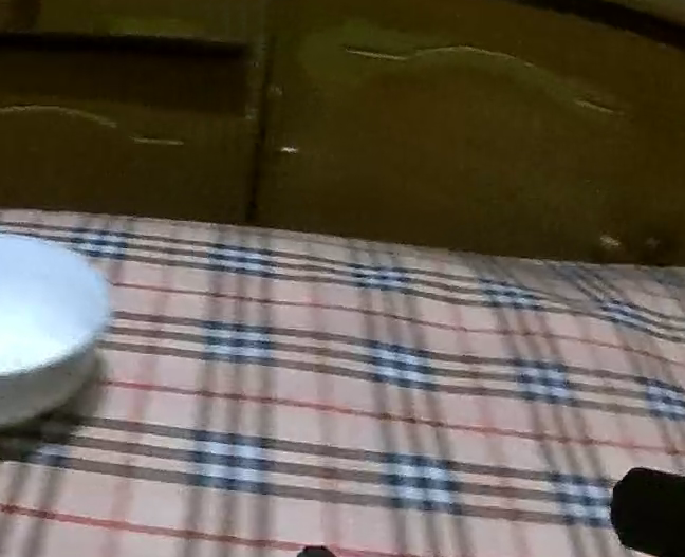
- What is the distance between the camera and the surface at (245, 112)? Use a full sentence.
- The surface at (245, 112) sits 69.6 cm from the camera.
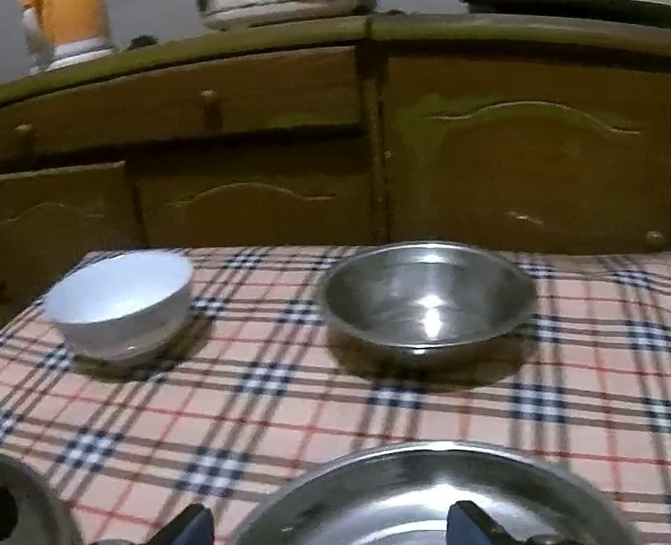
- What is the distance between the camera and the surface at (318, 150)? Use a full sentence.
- The surface at (318, 150) sits 77.1 cm from the camera.
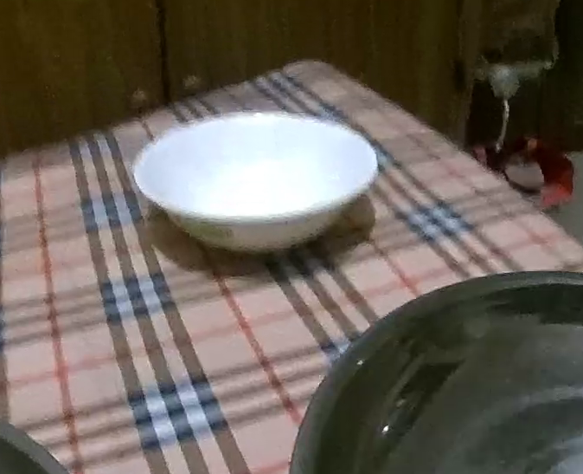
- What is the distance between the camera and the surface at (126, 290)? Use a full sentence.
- The surface at (126, 290) sits 37.2 cm from the camera.
